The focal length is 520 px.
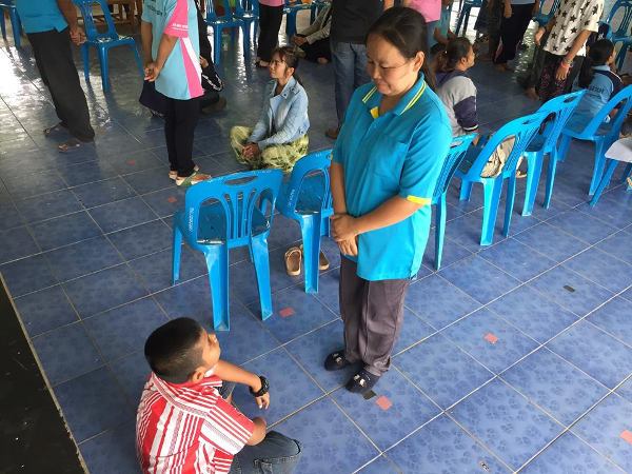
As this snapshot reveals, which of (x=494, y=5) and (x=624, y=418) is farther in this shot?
(x=494, y=5)

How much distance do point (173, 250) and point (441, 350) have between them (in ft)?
4.58

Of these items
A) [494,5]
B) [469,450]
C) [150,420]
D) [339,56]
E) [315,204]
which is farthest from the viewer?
[494,5]

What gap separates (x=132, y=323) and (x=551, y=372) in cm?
192

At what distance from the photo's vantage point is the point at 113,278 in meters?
2.68

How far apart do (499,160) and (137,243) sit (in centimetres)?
215

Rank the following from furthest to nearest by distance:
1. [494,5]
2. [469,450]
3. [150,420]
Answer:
1. [494,5]
2. [469,450]
3. [150,420]

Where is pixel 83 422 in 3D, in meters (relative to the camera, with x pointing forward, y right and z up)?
(1.96, -0.89, -0.71)

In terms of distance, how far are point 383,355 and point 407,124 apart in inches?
40.1

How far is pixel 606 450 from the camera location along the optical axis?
1975 millimetres

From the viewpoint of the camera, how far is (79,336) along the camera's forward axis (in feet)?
7.61

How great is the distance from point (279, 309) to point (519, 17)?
5741mm

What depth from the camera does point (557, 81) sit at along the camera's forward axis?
4.51 metres

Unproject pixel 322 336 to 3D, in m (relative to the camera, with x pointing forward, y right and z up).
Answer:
(2.41, 0.03, -0.47)

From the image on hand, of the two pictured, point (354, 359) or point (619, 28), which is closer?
point (354, 359)

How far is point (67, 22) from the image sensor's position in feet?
11.8

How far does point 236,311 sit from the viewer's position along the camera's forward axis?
254cm

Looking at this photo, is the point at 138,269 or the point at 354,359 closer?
the point at 354,359

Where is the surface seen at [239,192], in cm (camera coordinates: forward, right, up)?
(213, -32, 19)

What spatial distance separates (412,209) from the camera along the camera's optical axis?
1.59m

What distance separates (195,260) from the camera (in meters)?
2.87

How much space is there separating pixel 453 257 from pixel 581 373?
0.95 metres

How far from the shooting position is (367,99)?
166 cm
